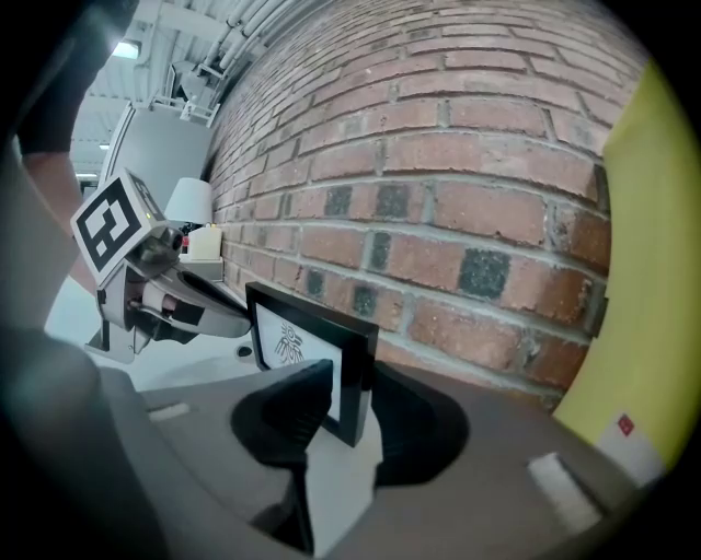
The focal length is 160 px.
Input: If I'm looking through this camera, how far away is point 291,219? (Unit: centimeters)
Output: Around 25.9 cm
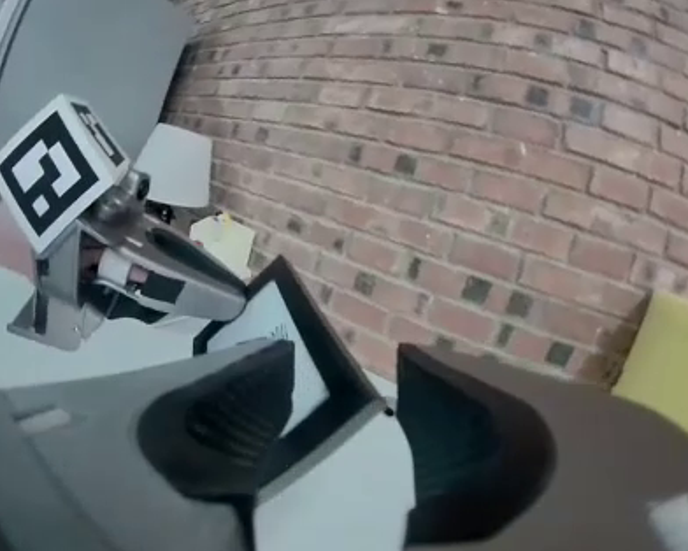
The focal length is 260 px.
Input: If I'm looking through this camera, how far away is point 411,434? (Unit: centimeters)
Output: Around 9.7 cm
